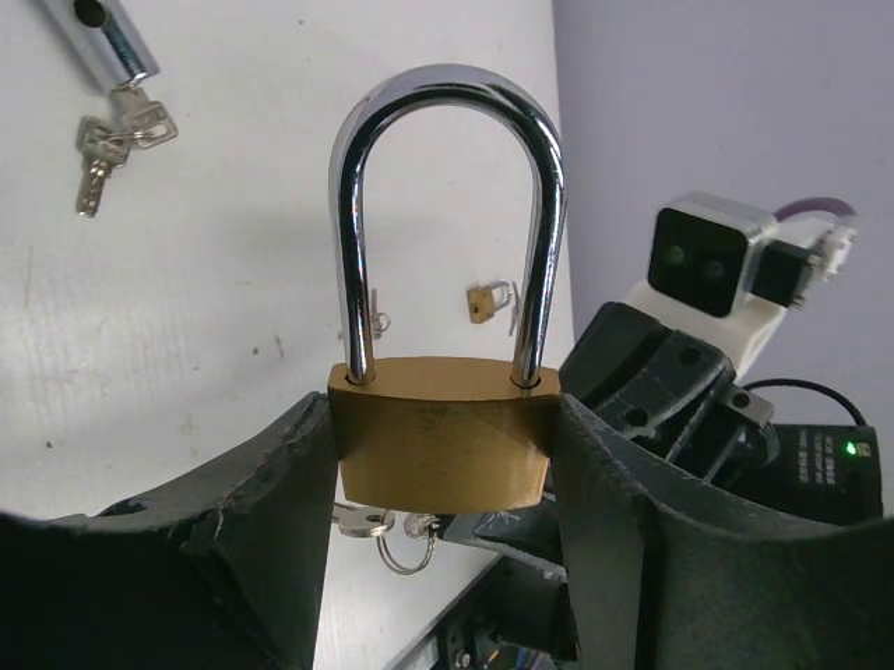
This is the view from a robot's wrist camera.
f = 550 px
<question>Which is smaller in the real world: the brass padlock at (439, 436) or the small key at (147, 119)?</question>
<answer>The small key.</answer>
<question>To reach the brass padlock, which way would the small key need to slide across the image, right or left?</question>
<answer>Right.</answer>
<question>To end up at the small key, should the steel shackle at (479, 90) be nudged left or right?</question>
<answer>Left.</answer>
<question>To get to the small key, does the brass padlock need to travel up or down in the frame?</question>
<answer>Up.</answer>
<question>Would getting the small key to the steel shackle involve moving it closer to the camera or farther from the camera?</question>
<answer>Closer.</answer>
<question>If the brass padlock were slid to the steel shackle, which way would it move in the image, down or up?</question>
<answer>Up.</answer>
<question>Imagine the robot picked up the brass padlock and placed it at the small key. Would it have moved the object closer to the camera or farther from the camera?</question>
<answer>Farther.</answer>
